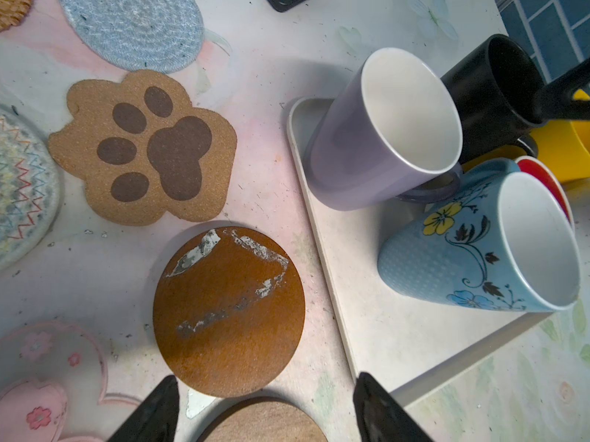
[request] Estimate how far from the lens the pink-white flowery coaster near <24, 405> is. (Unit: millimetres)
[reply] 112
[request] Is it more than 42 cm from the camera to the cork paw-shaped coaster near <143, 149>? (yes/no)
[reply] No
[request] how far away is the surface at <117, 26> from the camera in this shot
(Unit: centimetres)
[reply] 18.9
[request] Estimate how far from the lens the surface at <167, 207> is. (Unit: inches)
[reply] 6.7
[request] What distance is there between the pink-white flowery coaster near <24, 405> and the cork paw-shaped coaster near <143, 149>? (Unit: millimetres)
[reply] 159
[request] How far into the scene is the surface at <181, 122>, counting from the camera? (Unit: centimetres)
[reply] 19.2
